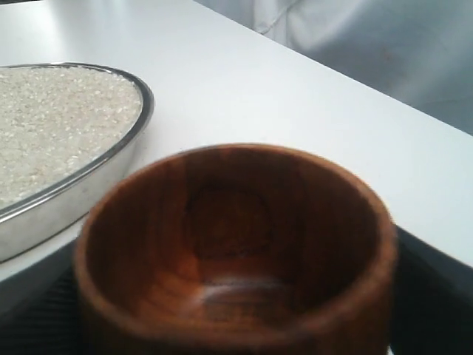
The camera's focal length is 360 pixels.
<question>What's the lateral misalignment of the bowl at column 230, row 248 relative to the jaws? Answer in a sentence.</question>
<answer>It comes to 0.3 cm to the left.</answer>
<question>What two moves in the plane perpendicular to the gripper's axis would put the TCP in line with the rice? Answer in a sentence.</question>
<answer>Go 11.1 cm to the left and 1.9 cm up.</answer>
